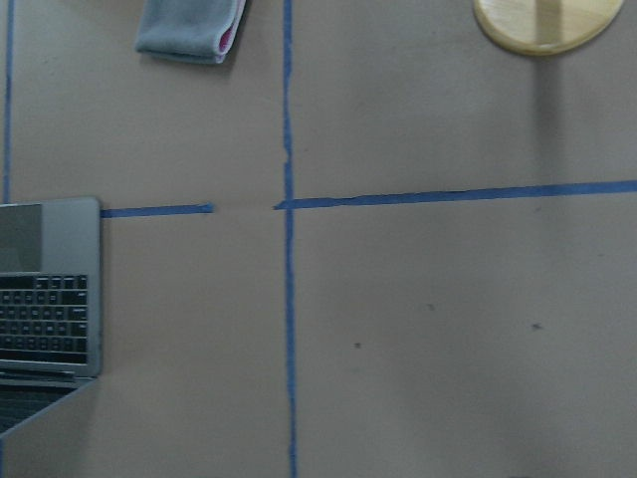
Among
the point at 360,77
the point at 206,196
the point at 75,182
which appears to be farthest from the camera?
the point at 75,182

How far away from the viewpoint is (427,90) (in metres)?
0.459

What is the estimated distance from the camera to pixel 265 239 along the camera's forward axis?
497 mm

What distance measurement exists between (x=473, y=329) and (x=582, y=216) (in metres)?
0.141

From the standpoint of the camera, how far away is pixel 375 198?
0.466 metres

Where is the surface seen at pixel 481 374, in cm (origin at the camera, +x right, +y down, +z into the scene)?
(15.0, 12.7, 42.7)

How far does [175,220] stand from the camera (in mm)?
530

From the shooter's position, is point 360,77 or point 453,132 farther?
point 360,77

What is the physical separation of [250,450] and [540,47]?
0.492m

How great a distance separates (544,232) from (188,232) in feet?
1.214

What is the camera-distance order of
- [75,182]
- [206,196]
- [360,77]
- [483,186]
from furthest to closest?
1. [75,182]
2. [206,196]
3. [360,77]
4. [483,186]

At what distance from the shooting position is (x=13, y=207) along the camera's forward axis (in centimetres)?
59.1

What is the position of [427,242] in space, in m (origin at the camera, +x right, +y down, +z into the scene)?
(0.105, 0.005, 0.449)

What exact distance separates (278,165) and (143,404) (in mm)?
312

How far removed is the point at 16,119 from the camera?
61.1 centimetres

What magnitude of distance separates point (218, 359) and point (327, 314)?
5.31 inches

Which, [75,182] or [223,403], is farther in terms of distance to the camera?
[75,182]

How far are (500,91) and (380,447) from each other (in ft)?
1.190

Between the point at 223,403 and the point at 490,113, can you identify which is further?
the point at 223,403

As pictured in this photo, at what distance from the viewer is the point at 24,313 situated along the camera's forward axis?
57.2cm

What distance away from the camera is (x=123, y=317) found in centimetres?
54.1

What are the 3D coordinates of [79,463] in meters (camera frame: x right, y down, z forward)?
(-0.286, 0.269, 0.545)

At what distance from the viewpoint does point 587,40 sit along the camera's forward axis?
41.7 centimetres
